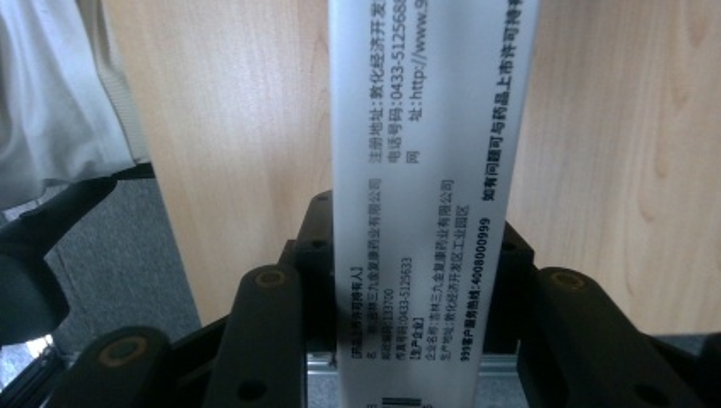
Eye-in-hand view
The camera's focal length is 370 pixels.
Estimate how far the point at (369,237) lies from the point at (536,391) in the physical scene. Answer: 43 mm.
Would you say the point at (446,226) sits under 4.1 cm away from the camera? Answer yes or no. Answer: No.
